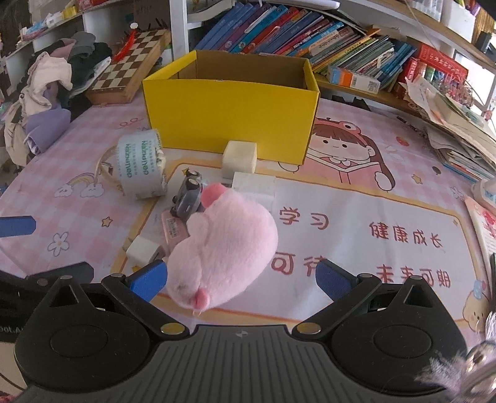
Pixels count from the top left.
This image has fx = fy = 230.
Suppose scene points in front of the lens get negative z values. Which object's z is the minimum of the two, the white foam block @ (240, 154) or the pink plush toy? Return JSON.

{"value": "the white foam block"}

Which of the pink plush toy or the white foam block @ (240, 154) leaves more empty space between itself and the bottom of the image? Return JSON.

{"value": "the white foam block"}

